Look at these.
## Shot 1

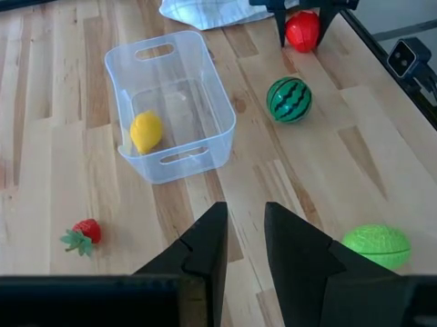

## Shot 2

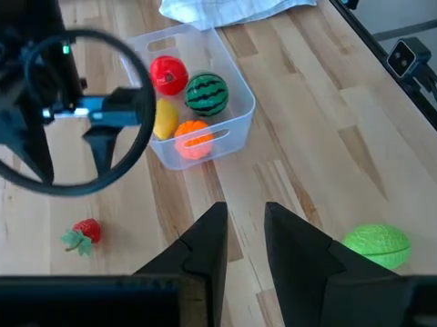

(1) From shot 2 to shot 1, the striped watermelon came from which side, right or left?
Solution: left
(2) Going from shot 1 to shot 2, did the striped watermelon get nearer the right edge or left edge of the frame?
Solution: left edge
